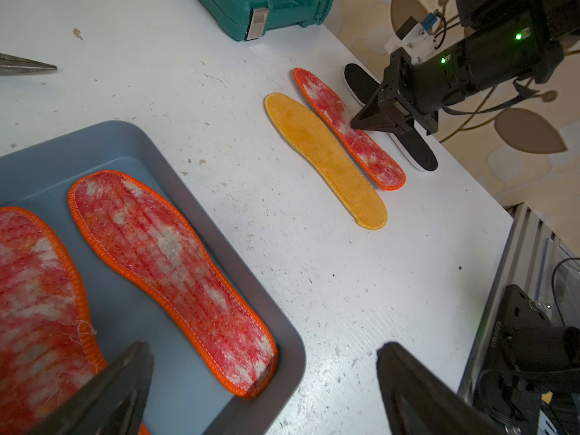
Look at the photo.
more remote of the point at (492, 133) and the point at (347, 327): point at (492, 133)
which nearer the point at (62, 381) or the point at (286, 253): point at (62, 381)
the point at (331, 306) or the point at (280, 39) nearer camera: point at (331, 306)
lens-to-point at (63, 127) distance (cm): 22.5
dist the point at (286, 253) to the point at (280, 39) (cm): 37.5
